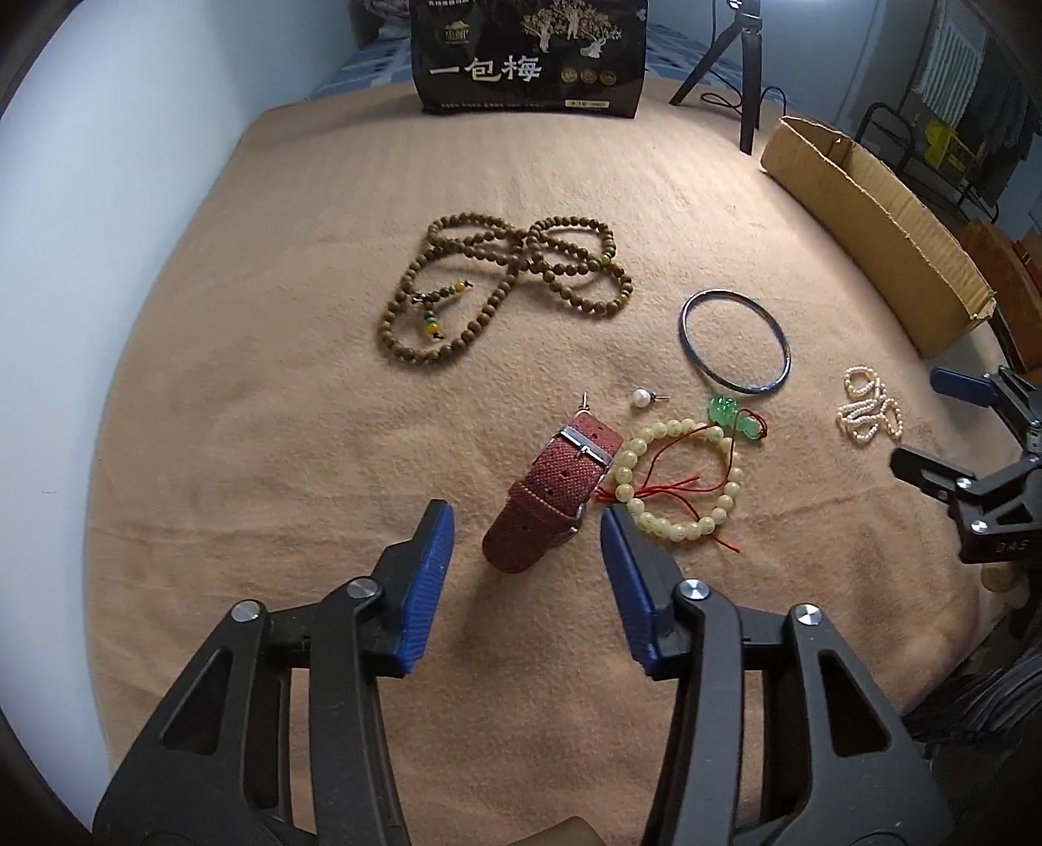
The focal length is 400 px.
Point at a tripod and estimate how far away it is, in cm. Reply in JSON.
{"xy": [750, 116], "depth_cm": 29.8}
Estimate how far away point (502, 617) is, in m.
0.141
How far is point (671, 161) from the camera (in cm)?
28.5
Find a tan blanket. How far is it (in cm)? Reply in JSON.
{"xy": [266, 450], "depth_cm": 16.8}
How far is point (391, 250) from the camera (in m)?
0.224
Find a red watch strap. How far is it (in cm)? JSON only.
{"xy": [544, 504], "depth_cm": 11.2}
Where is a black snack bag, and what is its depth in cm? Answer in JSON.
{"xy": [529, 75], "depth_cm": 29.6}
